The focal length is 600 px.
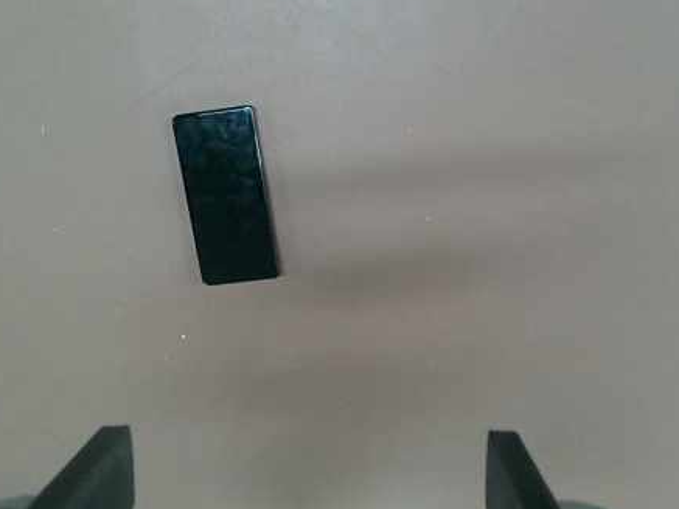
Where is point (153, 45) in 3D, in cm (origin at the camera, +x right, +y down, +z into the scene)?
(-15.9, -17.9, 50.9)

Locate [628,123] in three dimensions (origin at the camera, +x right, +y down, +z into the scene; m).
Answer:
(0.252, -0.115, 0.511)

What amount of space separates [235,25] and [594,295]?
0.404 metres

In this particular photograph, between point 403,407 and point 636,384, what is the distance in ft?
0.745

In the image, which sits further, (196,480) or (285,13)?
(196,480)

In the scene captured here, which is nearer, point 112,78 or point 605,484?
point 112,78

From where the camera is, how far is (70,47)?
20.15 inches

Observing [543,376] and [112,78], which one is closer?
[112,78]

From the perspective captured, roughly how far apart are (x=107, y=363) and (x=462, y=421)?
13.83 inches

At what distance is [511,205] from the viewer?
536 mm

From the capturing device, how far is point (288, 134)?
0.527m

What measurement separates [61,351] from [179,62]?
11.90 inches

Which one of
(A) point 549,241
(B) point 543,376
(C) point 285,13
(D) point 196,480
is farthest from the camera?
(D) point 196,480

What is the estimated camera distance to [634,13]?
0.486 meters

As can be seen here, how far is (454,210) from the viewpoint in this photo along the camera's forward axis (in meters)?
0.539

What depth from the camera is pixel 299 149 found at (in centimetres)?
53.0

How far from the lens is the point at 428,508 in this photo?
62.7cm

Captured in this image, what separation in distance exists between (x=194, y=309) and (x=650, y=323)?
0.431 m

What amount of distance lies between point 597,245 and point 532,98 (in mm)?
149

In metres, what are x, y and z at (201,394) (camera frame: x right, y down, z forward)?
(-0.136, 0.138, 0.601)

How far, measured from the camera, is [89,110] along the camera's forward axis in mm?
526

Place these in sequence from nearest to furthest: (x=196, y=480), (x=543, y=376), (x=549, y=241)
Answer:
(x=549, y=241)
(x=543, y=376)
(x=196, y=480)

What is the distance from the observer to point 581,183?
52.8cm
